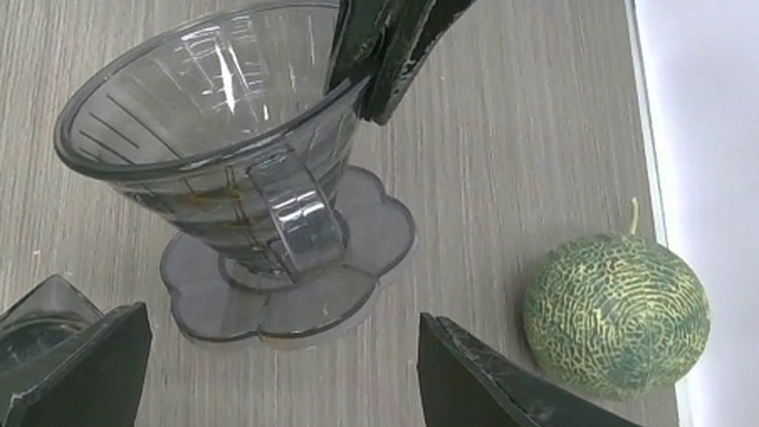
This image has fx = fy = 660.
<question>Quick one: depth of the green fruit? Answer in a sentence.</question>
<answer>I'd say 42.3 centimetres.</answer>
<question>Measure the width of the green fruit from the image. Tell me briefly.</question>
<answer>About 11.7 centimetres, judging by the image.</answer>
